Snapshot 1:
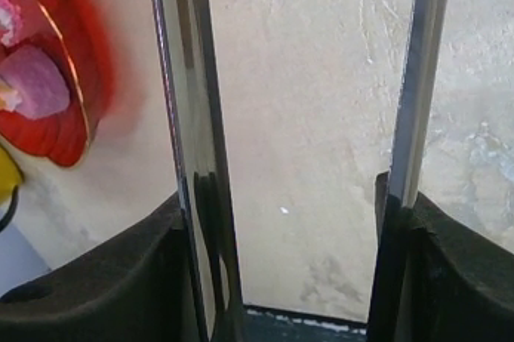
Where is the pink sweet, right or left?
Left.
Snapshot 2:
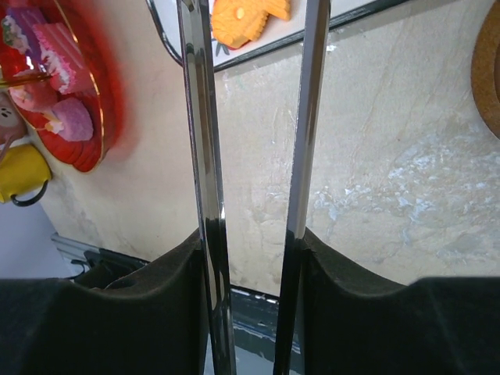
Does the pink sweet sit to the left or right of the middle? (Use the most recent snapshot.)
Left.
